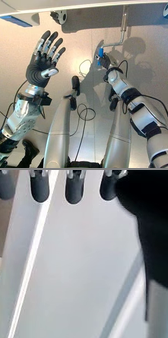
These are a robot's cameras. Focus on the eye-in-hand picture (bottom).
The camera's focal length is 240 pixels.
camera range to pixel 155,280 = 65 millimeters
range to pixel 150,288 = 68 millimeters
measured depth of pixel 157,310 = 69 millimeters
